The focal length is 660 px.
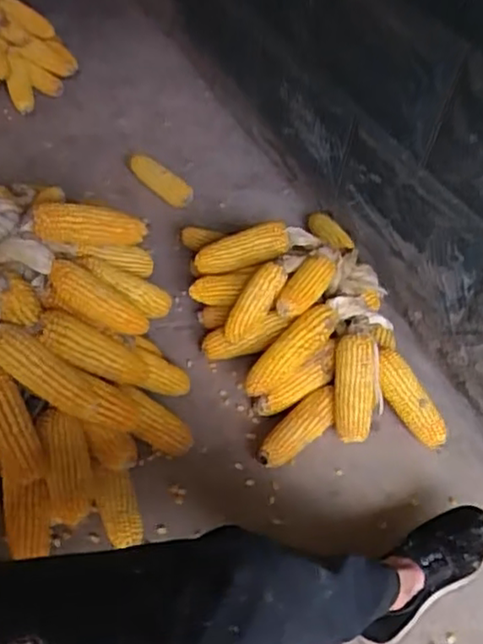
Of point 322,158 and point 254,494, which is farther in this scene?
point 322,158

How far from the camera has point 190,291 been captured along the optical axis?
119.2cm

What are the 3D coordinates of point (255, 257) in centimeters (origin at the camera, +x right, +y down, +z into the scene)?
(2.5, -11.6, 119.2)

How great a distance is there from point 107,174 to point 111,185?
26 millimetres

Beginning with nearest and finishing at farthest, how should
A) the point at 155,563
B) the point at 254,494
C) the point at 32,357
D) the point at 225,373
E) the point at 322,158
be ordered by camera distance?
the point at 155,563 < the point at 32,357 < the point at 254,494 < the point at 225,373 < the point at 322,158

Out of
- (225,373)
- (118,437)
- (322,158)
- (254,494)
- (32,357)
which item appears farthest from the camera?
(322,158)

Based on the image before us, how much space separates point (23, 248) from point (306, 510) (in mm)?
549

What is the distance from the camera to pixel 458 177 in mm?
1036

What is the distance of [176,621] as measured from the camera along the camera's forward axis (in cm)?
45.7

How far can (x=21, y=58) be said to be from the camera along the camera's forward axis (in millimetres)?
1671

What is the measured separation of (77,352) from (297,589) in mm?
428

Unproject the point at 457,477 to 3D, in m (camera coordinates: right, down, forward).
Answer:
(0.333, 0.241, 1.032)

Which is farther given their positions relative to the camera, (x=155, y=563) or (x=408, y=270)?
(x=408, y=270)

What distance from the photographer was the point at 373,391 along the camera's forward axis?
3.414 ft

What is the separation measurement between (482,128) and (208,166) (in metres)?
0.880

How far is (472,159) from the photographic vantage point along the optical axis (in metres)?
0.992

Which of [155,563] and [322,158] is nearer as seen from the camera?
[155,563]

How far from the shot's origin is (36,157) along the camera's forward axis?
1.538m

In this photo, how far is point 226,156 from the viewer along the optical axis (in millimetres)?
1706

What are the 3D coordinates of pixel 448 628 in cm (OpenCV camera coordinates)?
(27.1, 40.1, 87.4)

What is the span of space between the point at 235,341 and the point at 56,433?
378 millimetres

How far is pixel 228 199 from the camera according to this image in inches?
60.78

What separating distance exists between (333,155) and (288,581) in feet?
3.387
